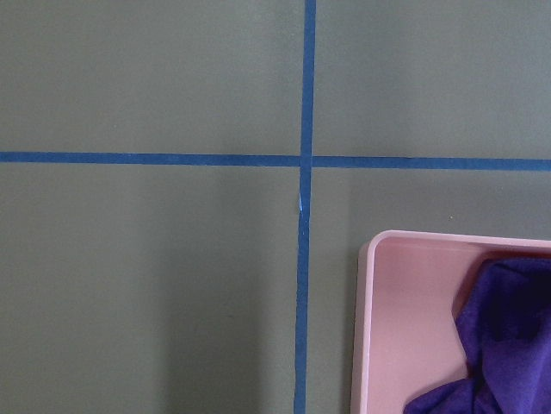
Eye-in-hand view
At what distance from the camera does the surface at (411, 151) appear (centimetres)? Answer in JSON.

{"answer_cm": 35.3}

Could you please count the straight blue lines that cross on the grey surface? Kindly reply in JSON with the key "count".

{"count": 2}

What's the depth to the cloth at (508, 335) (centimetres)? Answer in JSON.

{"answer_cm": 31.9}

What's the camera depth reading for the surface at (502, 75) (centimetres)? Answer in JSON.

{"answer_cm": 35.2}

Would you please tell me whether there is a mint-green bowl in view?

No, there isn't one in view.

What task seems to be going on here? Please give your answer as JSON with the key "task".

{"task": "moving a dark blue or purple cloth into or out of a pink container"}

